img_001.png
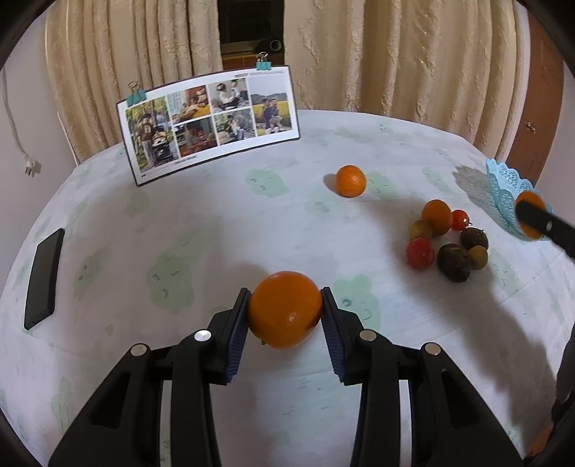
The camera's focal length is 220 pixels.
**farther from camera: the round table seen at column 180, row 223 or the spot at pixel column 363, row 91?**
the spot at pixel column 363, row 91

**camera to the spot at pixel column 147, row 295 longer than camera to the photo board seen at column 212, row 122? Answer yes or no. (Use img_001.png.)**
no

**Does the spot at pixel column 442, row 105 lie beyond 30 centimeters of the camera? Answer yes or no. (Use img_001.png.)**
yes

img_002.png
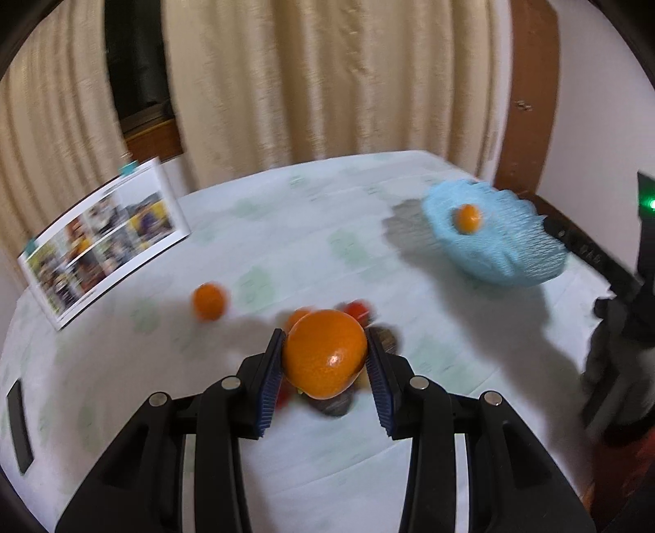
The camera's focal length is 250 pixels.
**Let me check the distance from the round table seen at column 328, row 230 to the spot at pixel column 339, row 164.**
Around 22.0 centimeters, point to point.

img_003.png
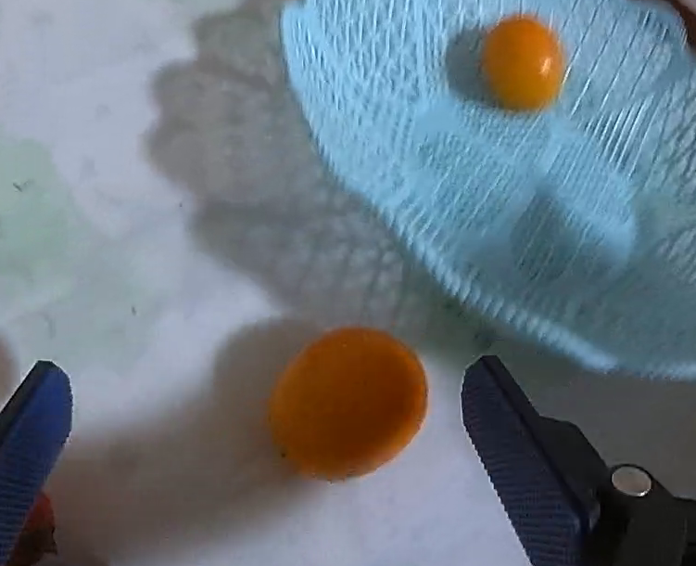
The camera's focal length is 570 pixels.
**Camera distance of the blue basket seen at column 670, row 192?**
I'd say 22.2 centimeters.

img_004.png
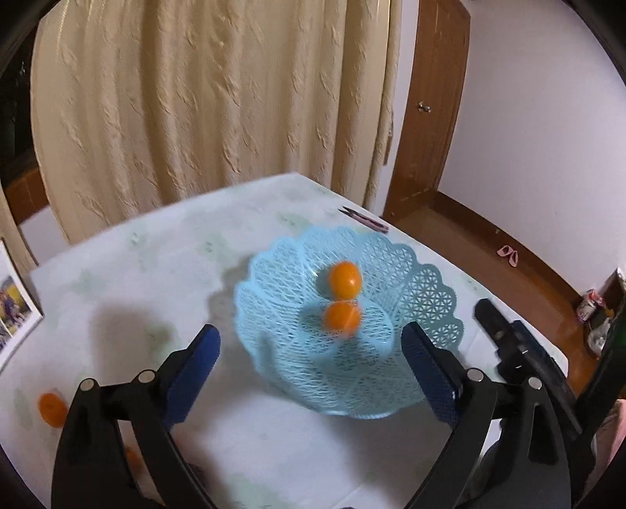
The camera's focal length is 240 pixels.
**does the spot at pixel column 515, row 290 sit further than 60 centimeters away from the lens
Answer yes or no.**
yes

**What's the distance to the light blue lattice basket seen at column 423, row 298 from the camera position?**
About 24.6 centimeters.

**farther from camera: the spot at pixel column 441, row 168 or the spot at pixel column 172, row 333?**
The spot at pixel column 441, row 168 is the farther one.

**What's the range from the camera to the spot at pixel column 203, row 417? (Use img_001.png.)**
Approximately 3.9 centimeters.

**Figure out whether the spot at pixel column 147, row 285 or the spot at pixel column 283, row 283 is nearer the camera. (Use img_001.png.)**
the spot at pixel column 283, row 283

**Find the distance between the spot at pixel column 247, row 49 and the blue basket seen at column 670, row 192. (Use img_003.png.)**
About 19.9 centimeters, straight-line.

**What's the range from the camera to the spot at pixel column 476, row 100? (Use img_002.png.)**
Maybe 67.6 centimeters.

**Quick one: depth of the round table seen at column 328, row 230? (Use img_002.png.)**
34.1 centimeters from the camera.

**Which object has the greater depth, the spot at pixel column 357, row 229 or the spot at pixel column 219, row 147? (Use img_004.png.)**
The spot at pixel column 219, row 147 is more distant.

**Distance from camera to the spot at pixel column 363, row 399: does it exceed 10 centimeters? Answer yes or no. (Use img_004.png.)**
yes

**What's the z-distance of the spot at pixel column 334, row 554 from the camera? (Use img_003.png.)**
Around 13.8 centimeters.

